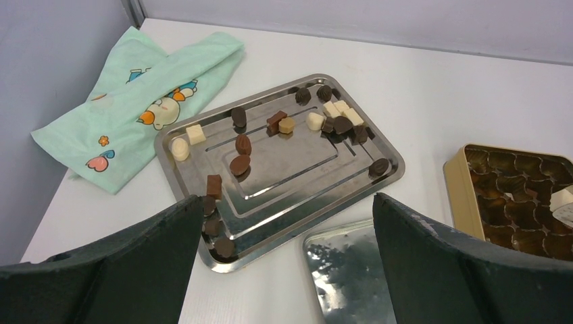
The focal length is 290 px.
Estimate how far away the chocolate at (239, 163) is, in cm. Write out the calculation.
True span ≈ 3.6 cm
Edge pixels: (231, 172), (248, 156)
Apparent span = √((248 - 231)² + (172 - 156)²) = 23 px
Distance = focal length · true span / apparent span = 290 · 3.6 / 23 = 45.4 cm
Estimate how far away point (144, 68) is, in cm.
52.8
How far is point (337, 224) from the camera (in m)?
0.427
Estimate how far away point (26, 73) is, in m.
0.394
